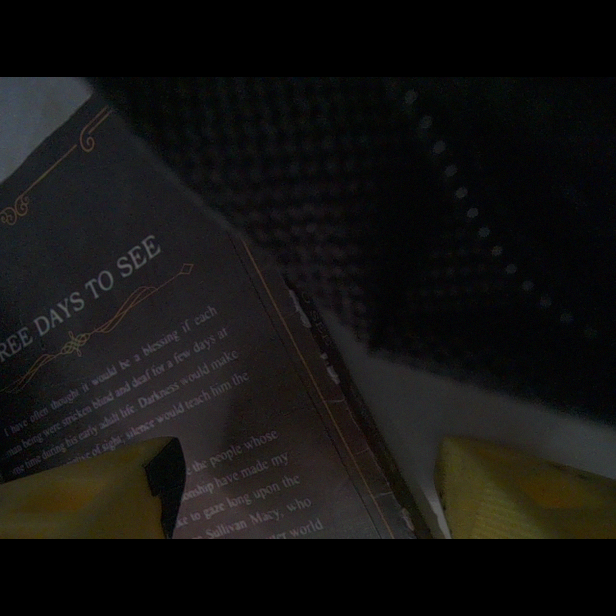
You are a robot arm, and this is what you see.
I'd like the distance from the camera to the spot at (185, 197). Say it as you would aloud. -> one hundred ten millimetres
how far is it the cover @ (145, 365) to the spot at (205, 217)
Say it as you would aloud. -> fifty millimetres
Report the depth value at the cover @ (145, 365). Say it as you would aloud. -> one hundred seventeen millimetres
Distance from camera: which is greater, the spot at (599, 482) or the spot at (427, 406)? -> the spot at (427, 406)
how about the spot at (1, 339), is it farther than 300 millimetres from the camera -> no
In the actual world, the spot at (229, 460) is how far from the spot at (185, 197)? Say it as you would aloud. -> seventy-eight millimetres
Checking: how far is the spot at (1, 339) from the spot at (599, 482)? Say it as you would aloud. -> one hundred seventy-one millimetres
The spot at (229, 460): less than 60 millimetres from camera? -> no
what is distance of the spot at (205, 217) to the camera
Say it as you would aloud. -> one hundred eight millimetres
